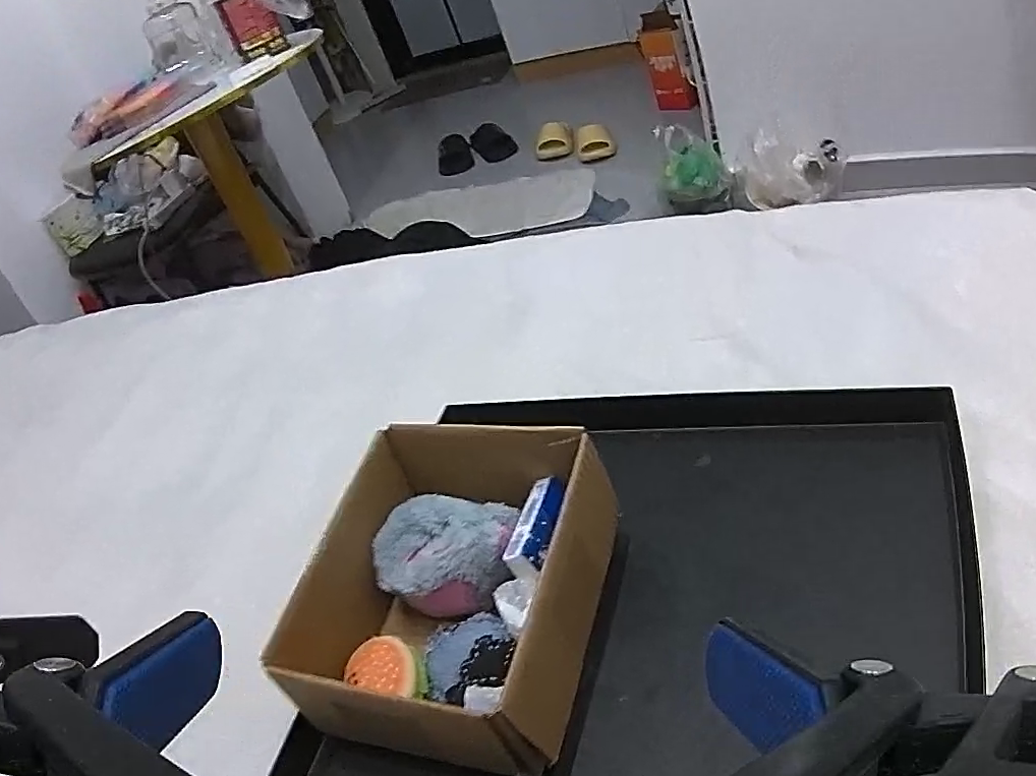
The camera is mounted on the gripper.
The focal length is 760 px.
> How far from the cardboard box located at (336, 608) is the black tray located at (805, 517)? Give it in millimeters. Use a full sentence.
The 3D distance between the black tray located at (805, 517) and the cardboard box located at (336, 608) comes to 318 mm.
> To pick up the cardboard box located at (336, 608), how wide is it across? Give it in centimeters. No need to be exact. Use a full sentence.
Width-wise, the cardboard box located at (336, 608) comes in at 18 cm.
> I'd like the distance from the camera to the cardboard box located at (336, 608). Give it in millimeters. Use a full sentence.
Relative to the camera, the cardboard box located at (336, 608) sits at a depth of 478 mm.
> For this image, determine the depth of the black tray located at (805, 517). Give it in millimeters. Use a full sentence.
The black tray located at (805, 517) appears at a camera distance of 471 mm.
